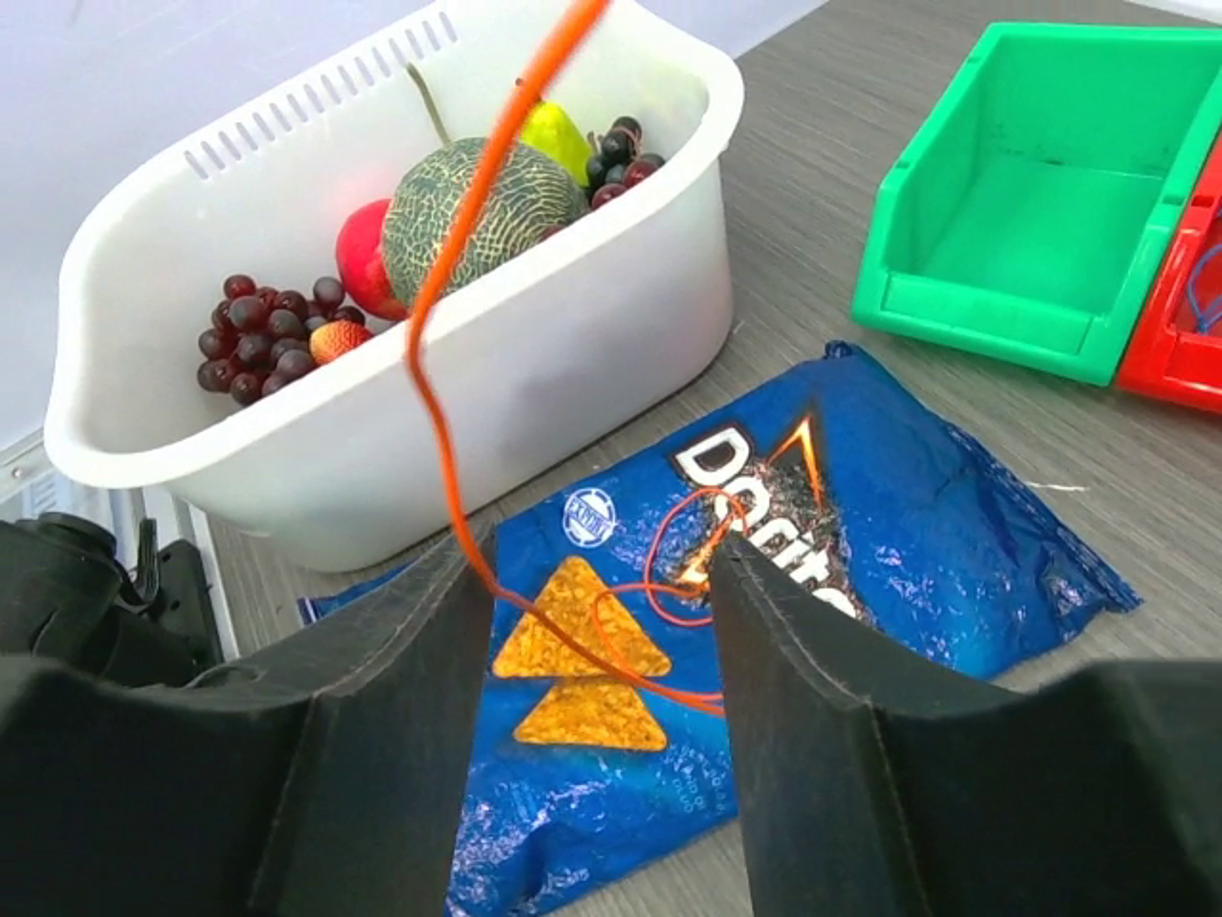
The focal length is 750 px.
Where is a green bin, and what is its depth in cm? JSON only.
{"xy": [1028, 209], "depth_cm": 41.9}
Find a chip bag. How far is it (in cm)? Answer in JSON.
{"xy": [888, 514], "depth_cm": 30.7}
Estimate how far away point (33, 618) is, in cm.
29.4
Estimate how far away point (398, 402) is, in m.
0.302
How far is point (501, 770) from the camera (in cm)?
28.7
